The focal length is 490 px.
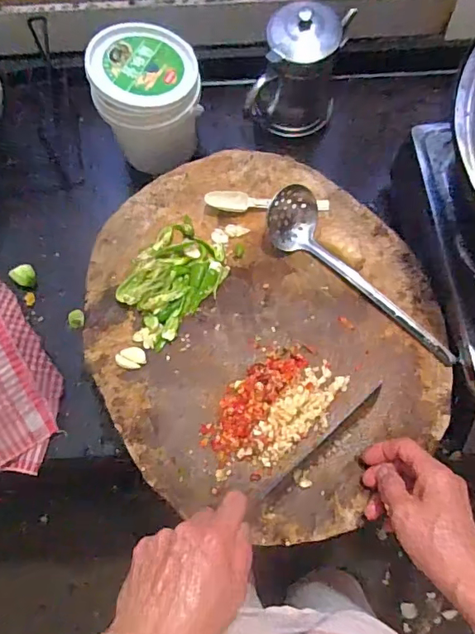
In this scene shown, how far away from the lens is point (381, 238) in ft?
1.811

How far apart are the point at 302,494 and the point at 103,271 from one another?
1.032 ft

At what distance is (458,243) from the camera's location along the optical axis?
1.693 ft

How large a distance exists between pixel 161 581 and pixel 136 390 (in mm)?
201

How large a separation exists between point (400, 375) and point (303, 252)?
0.168 metres

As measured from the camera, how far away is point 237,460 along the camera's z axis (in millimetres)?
478

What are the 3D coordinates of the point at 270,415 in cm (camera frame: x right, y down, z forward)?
(3.2, 9.8, 48.6)

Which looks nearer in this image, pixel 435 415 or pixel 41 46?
pixel 435 415

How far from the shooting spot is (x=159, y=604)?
33.4 cm

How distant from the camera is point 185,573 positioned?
0.345m

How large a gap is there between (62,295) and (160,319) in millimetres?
188

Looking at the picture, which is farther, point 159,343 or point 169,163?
point 169,163

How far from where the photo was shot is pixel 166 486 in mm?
475

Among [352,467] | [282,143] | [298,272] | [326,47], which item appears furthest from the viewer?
[282,143]

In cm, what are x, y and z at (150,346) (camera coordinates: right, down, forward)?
(-9.2, 3.1, 51.6)

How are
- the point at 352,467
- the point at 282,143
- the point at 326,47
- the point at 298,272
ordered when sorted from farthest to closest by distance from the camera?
the point at 282,143, the point at 326,47, the point at 298,272, the point at 352,467

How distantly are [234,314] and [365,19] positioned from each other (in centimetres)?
68.1

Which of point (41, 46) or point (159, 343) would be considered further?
point (41, 46)

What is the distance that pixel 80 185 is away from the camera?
0.691 meters

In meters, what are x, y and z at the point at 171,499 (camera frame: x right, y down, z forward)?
(-0.063, 0.175, 0.471)

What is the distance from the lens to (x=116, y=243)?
0.564 metres

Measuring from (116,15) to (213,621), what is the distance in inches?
26.99

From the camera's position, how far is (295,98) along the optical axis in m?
0.631
